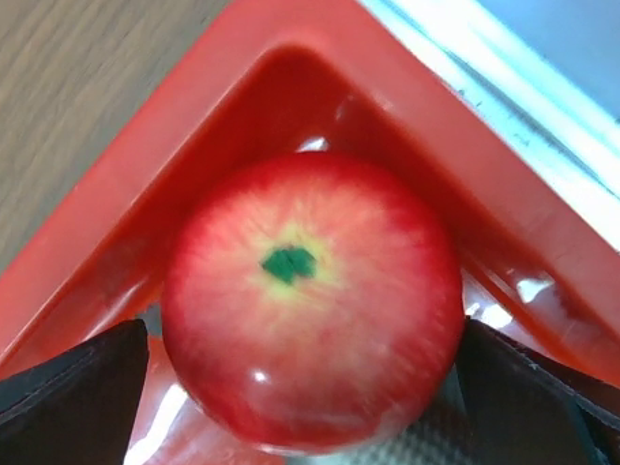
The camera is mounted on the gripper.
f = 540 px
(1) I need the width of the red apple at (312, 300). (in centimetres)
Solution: About 6.8cm.
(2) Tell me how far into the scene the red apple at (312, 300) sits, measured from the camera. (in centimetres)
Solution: About 11.1cm.
